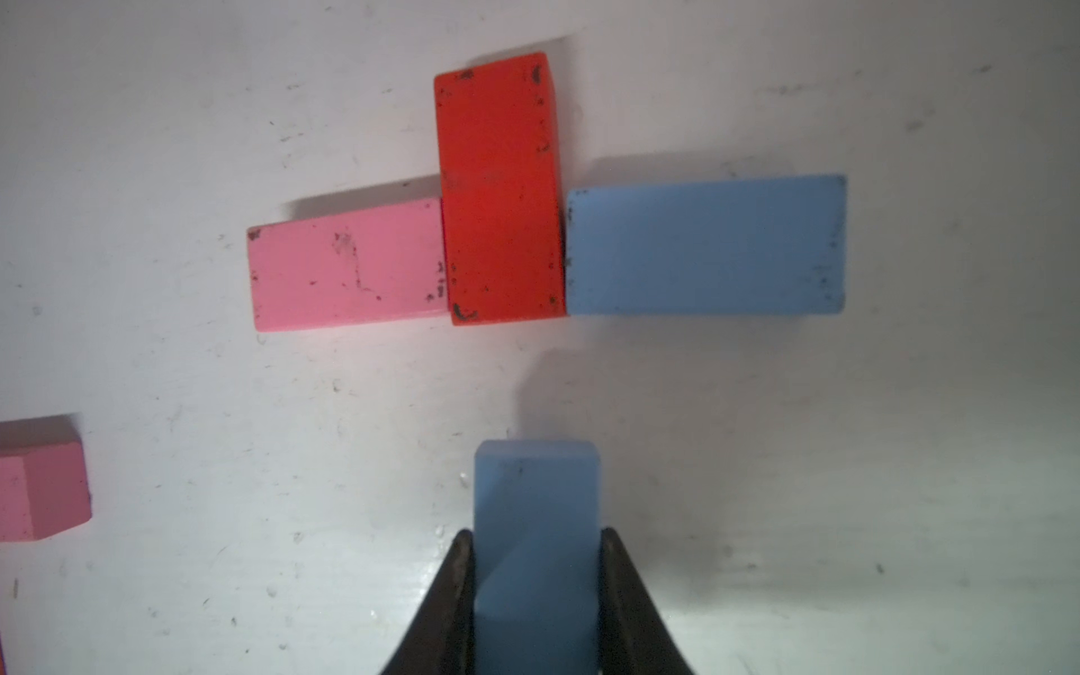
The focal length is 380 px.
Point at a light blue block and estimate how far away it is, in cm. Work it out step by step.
Position in the image: (733, 247)
Edges: (566, 245), (844, 244)
Apparent size = √((844 − 566)² + (245 − 244)²) = 278 px
Real size ≈ 6.0 cm
Depth = focal length × real size ÷ apparent size = 380 × 6.0 ÷ 278 = 8.2 cm
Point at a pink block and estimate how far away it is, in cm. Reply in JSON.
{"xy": [350, 268], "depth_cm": 10.2}
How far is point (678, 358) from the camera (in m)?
0.102
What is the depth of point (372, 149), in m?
0.115
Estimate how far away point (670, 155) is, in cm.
10.0
